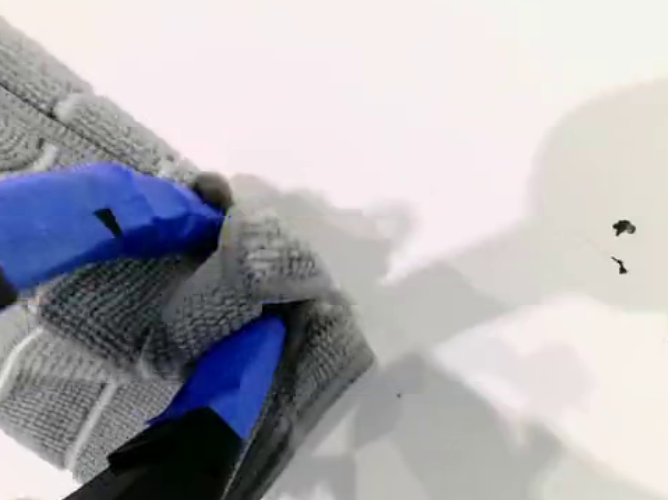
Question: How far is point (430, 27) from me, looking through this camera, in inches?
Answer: 5.0in

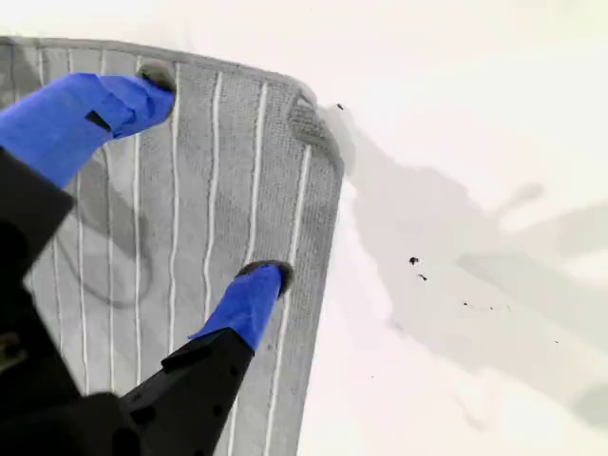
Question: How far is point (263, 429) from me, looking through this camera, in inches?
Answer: 9.5in

